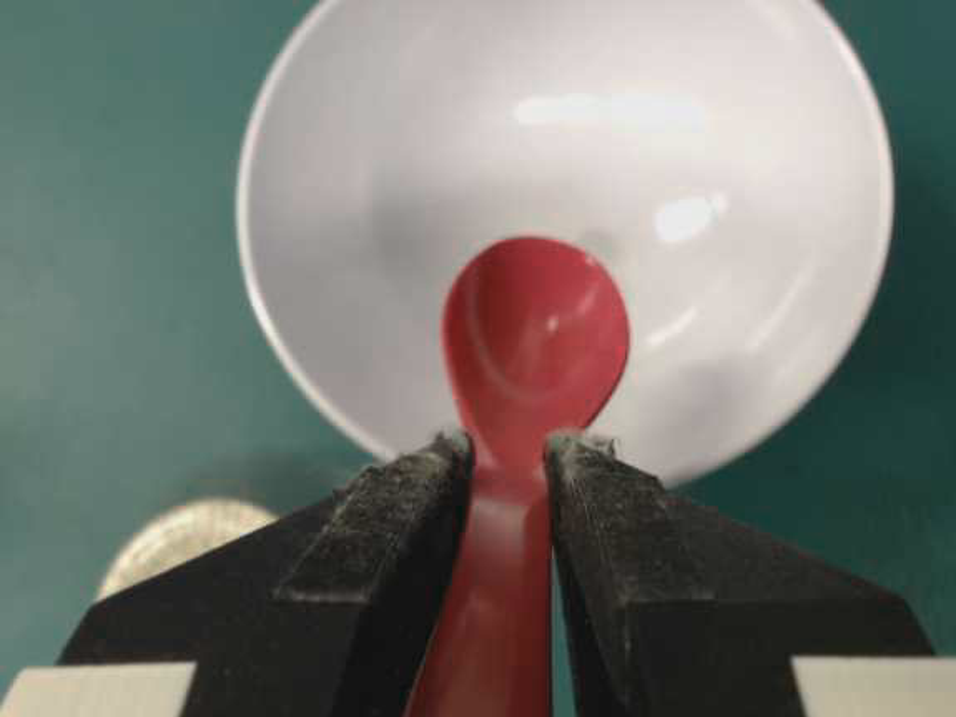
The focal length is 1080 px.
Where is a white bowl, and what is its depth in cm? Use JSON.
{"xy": [692, 140], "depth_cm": 29.8}
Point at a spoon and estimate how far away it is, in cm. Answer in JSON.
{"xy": [482, 682], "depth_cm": 11.9}
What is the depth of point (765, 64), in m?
0.275
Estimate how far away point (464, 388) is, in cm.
16.4
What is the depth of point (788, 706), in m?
0.077
